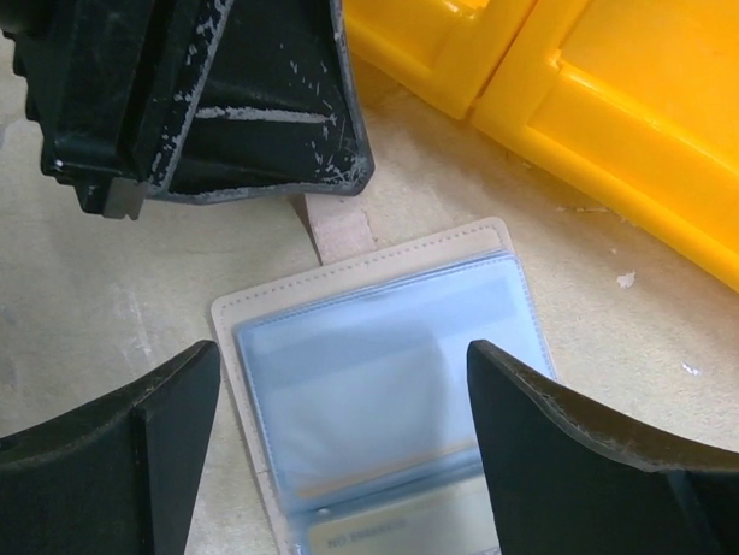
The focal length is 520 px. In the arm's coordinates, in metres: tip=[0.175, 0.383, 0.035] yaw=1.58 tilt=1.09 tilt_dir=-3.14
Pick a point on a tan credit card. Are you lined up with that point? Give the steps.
Tan credit card: at (421, 536)
Spot straight below the gripper: (342, 358)
Offset right in the image ≈ 0.025 m
Offset up in the image ≈ -0.057 m
Image right, in the arm's axes = (cos(yaw), sin(yaw)) = (cos(1.58), sin(1.58)) = (-0.009, 1.000)
Image up, in the arm's axes = (-sin(yaw), cos(yaw)) = (-1.000, -0.009)
Move = offset right * image right + offset up * image up = 0.025 * (-0.009, 1.000) + (-0.057) * (-1.000, -0.009) = (0.057, 0.026) m
Target = tip + move = (0.175, 0.383) + (0.057, 0.026) = (0.232, 0.409) m
Distance to move = sqrt(0.057^2 + 0.026^2) = 0.063 m
Lined up (within 0.02 m)? 0.063 >= 0.02, so no
